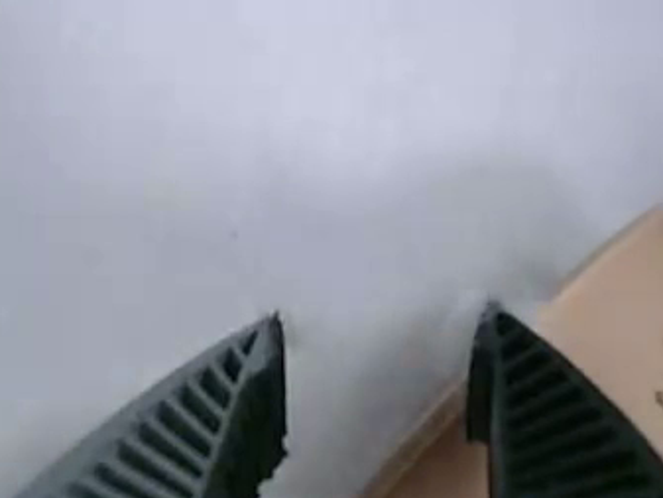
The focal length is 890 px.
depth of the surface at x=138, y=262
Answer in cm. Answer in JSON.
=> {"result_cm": 17.4}
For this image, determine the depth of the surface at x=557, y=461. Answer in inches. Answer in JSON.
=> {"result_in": 3.9}
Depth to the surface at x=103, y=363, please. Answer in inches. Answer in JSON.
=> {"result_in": 6.8}
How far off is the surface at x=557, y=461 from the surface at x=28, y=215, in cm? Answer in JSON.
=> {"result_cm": 11.9}
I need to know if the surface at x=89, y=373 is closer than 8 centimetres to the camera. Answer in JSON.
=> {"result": false}
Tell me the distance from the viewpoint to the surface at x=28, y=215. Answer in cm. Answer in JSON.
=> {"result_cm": 17.6}
